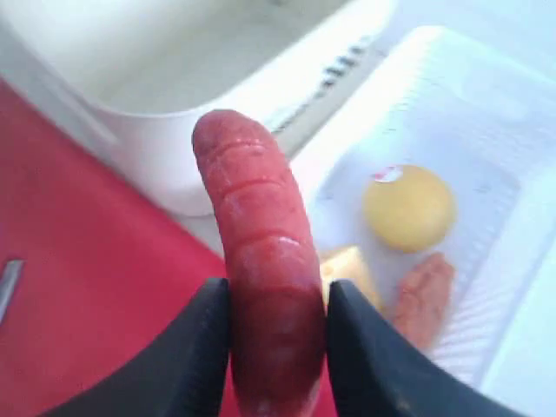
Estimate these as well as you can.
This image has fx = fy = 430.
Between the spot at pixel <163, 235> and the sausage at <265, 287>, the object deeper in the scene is the spot at pixel <163, 235>.
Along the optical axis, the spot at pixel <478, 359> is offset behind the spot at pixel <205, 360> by 13.7 cm.
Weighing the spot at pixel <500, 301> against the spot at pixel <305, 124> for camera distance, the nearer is the spot at pixel <500, 301>.
